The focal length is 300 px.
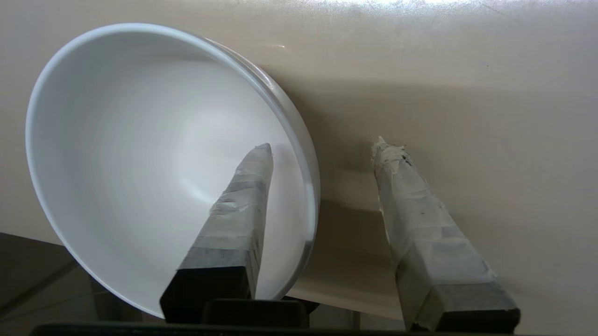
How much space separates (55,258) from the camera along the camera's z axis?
3.738 ft

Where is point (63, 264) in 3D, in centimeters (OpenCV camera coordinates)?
(-93.7, 37.1, 117.1)

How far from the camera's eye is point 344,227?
7.06 inches

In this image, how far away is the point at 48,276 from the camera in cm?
111.3

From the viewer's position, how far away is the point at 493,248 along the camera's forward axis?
0.510ft

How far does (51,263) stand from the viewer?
111.8cm

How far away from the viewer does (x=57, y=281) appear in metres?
1.136

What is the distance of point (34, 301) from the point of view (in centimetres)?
105.1

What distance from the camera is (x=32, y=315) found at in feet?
3.407

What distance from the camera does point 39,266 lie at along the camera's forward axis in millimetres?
1074
